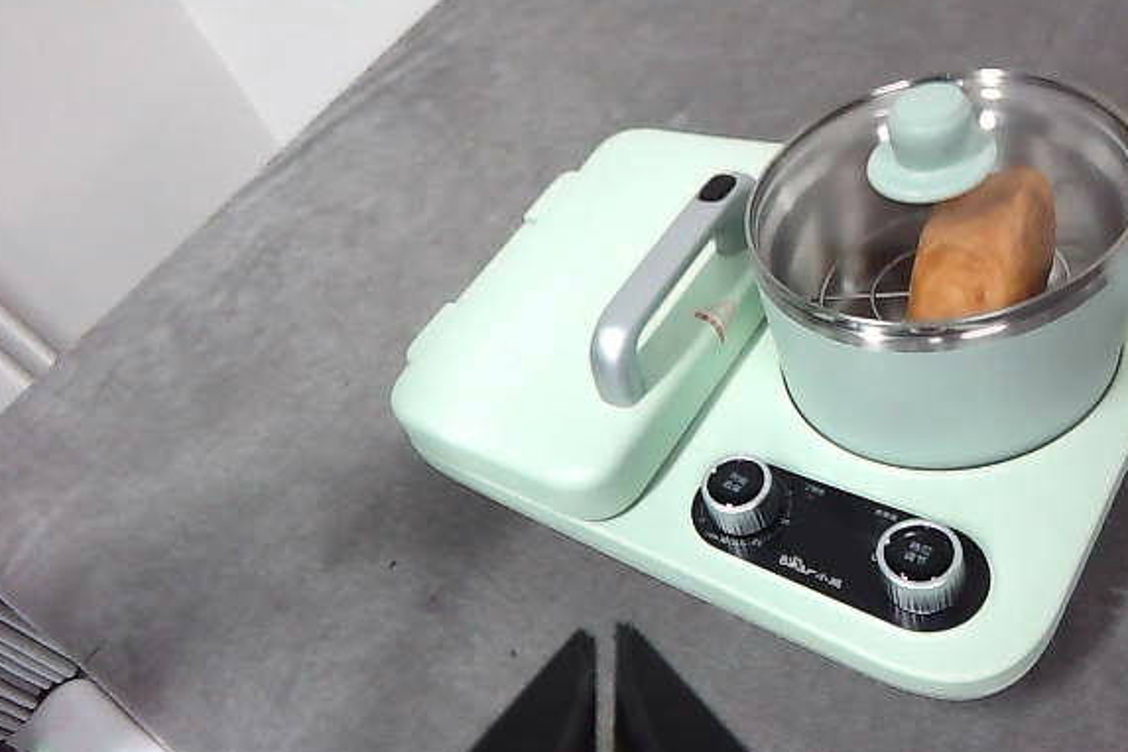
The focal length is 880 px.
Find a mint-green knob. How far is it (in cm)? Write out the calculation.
Pixel: (936, 154)
Edge pixels: (894, 104), (956, 195)
Apparent size = sqrt((956 - 894)^2 + (195 - 104)^2) = 110 px
Real size: about 4.3 cm
Depth = focal length * real size / apparent size = 880 * 4.3 / 110 = 34.4 cm
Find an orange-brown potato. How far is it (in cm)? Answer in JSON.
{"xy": [989, 241], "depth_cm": 35.9}
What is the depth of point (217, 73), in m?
1.438
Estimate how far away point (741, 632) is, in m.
0.440
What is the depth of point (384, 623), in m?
0.516
